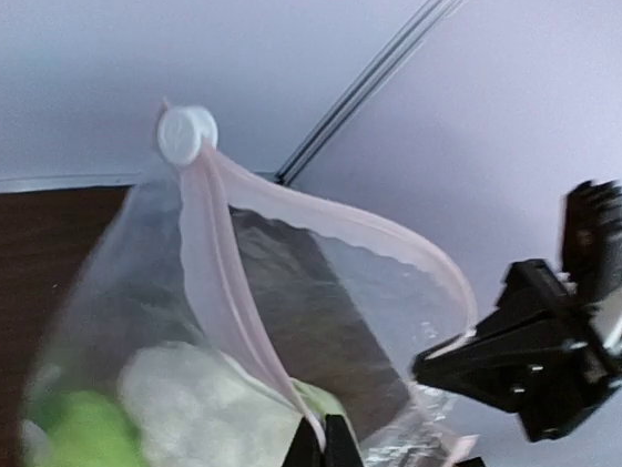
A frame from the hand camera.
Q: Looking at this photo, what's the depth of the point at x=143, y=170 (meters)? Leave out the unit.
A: 0.529
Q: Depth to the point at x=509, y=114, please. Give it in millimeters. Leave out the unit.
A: 516
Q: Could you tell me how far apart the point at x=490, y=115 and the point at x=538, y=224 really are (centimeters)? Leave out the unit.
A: 19.0
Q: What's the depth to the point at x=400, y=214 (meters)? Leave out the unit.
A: 0.655
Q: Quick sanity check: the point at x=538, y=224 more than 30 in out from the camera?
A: no
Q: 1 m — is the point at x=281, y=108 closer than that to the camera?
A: yes
